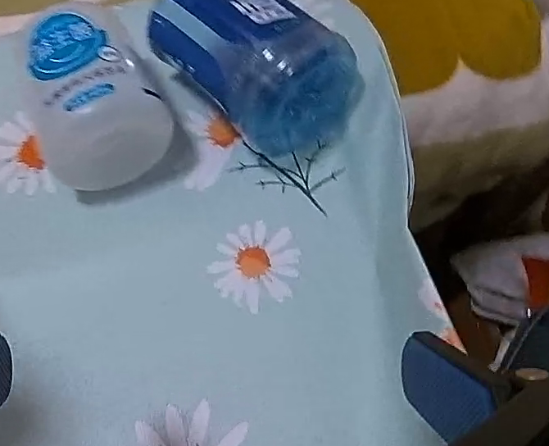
**Question:** Looking from the camera, how much further away is the spot at pixel x=15, y=87 than the tabletop at pixel x=128, y=311?
**Answer:** 2.3 inches

**Question:** Looking from the camera, how much further away is the spot at pixel x=331, y=220 than the spot at pixel x=11, y=443?
**Answer:** 2.1 inches

**Question:** Looking from the camera, how much further away is the spot at pixel x=344, y=15 than the spot at pixel x=42, y=308?
**Answer:** 2.5 inches

**Question:** Could you check if the spot at pixel x=53, y=350 is closer to the camera than 24 inches? True or false?
**Answer:** true

